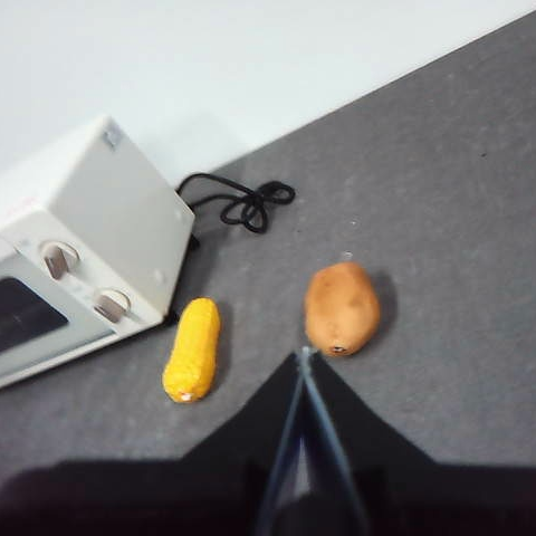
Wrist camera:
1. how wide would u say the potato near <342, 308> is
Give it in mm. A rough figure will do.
around 64 mm
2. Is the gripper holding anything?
It doesn't appear to be holding anything, though its tips are right by a brown, potato-like object.
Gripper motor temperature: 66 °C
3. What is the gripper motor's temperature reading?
66 °C
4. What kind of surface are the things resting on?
A flat, dark grey surface.
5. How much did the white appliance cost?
I can't tell its price from a photo.
